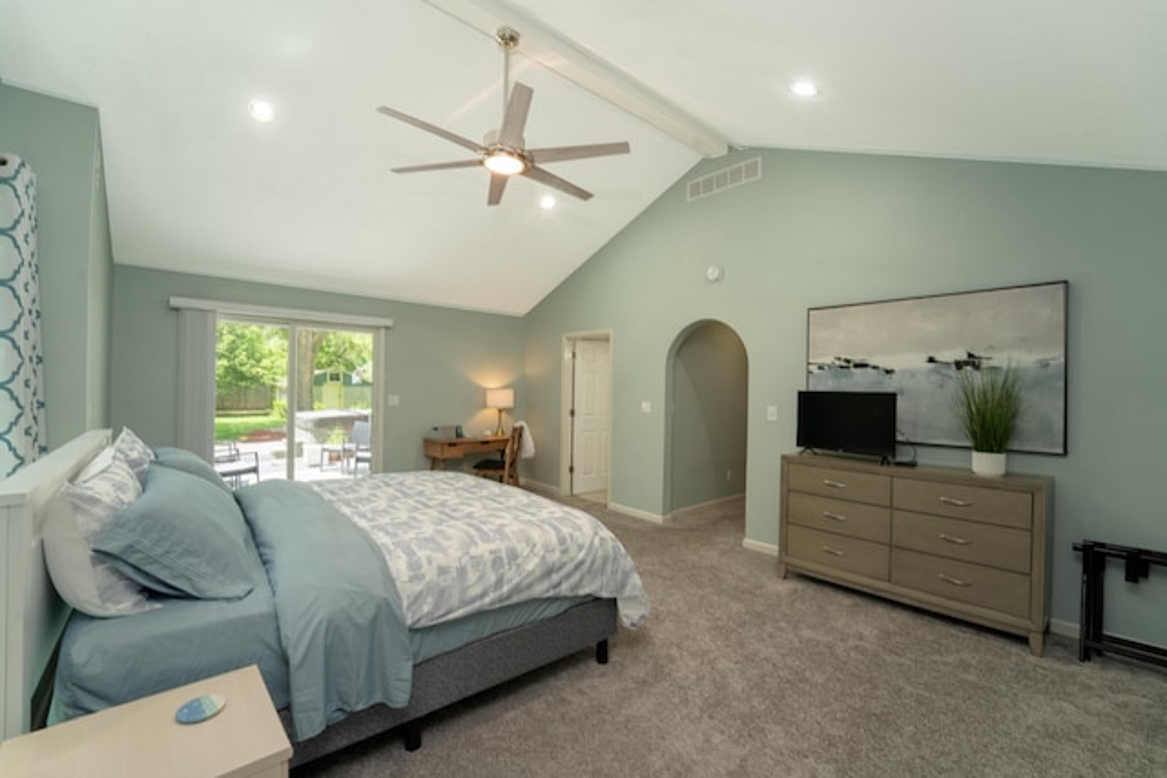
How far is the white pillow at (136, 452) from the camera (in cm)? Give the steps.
Endpoints: (125, 426), (143, 484)
True size ≈ 26.2 cm
Size in pixels = √((143 - 125)² + (484 - 426)²) = 61 px
Focal length ≈ 500 px
Depth = focal length × true size / size in pixels = 500 × 26.2 / 61 = 214.8 cm
